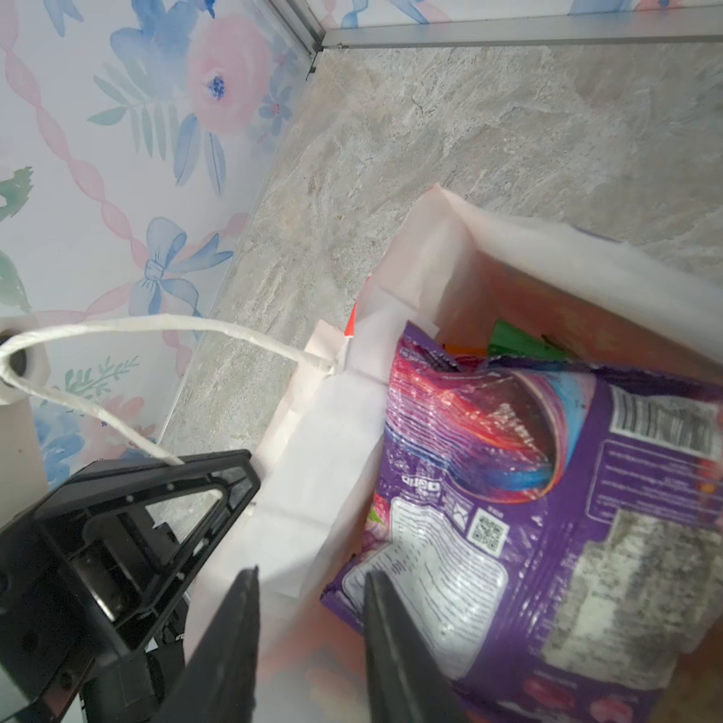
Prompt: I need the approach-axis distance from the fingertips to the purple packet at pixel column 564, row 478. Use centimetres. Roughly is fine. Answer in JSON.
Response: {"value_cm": 4}

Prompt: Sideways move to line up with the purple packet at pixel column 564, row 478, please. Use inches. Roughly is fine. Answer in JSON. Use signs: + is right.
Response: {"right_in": 3}

